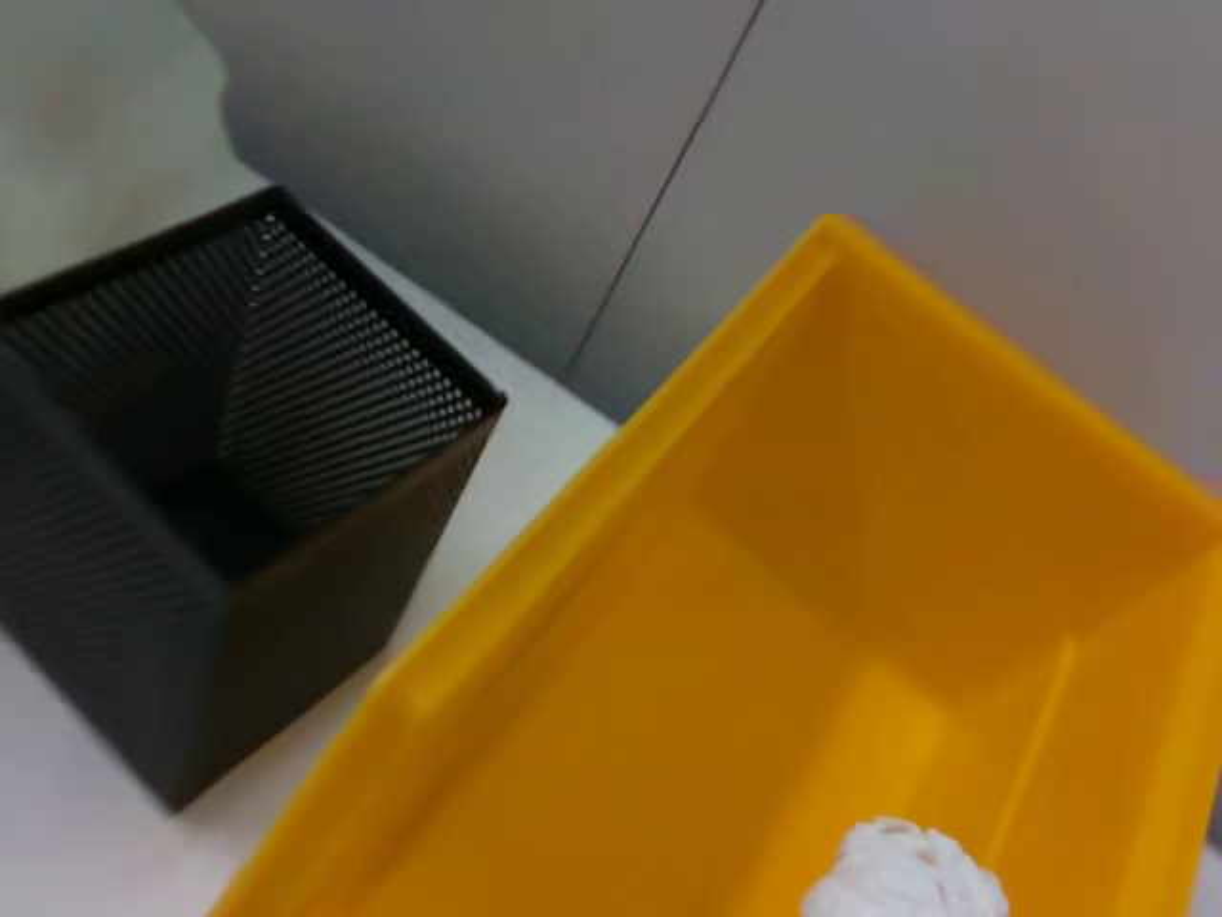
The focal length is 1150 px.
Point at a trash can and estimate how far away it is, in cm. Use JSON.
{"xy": [243, 440], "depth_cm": 31.4}
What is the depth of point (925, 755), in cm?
35.1
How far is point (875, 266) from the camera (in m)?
0.303
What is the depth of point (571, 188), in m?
0.392
